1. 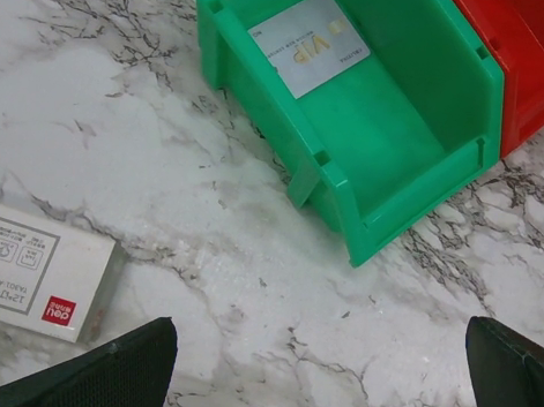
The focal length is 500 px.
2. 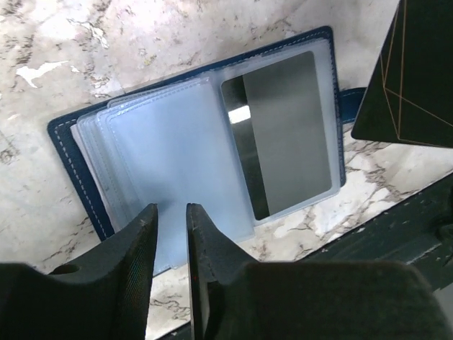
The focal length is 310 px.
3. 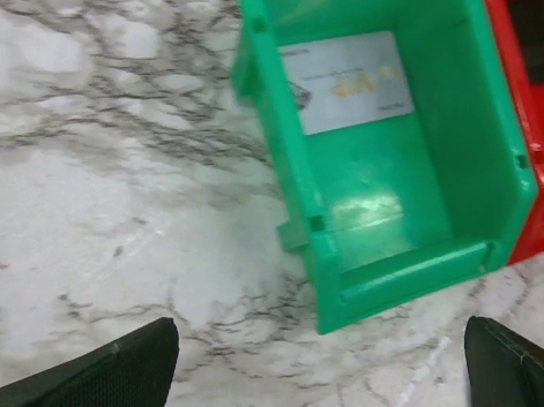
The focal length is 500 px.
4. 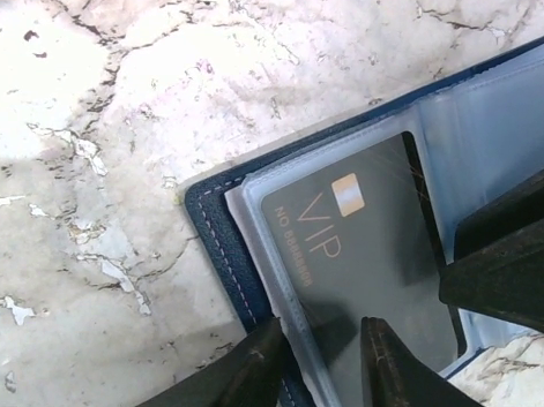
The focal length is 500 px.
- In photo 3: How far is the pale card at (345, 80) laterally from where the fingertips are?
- To be in line with the pale card at (345, 80), the fingertips should slide 0.9 centimetres right.
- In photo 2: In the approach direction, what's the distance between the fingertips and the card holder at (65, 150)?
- Along the gripper's pointing direction, the card holder at (65, 150) lies ahead of the fingertips by 2.0 centimetres.
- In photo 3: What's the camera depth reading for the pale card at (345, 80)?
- The pale card at (345, 80) is at a depth of 30.4 centimetres.
